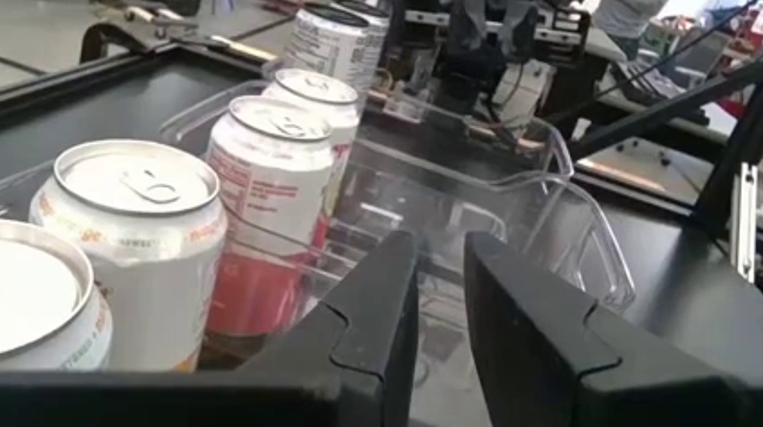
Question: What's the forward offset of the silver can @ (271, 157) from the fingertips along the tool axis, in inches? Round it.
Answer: 7 inches.

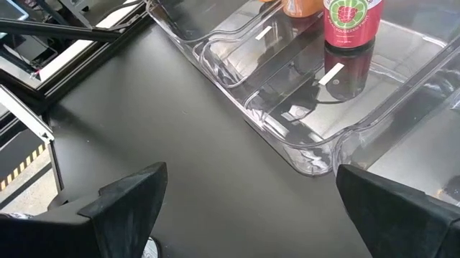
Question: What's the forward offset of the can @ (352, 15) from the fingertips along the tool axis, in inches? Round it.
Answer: 8 inches.

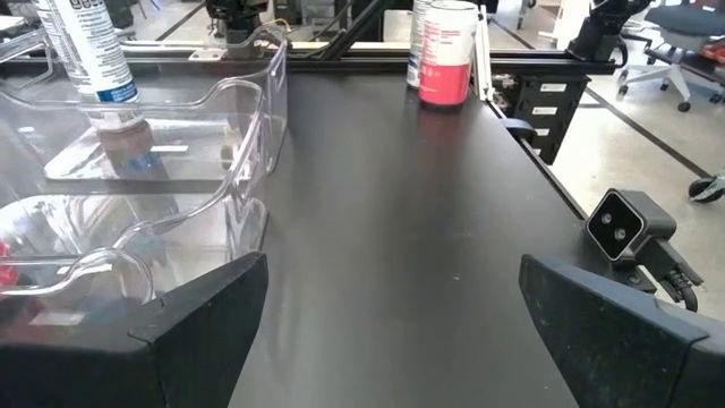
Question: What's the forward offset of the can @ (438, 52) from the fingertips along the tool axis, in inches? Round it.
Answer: 16 inches.

